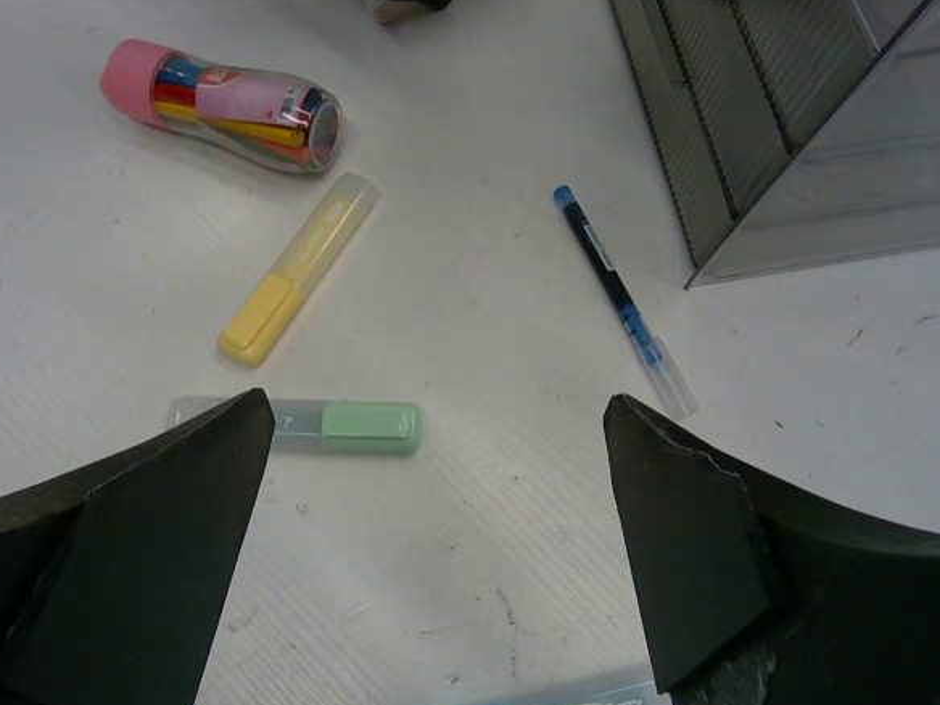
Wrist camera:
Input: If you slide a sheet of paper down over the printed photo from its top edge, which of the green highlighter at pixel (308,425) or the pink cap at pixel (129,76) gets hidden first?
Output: The pink cap
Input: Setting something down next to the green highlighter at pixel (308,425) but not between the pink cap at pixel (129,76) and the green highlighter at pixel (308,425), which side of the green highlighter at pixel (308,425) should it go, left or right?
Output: Right
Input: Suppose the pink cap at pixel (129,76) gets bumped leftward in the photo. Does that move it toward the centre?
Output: No
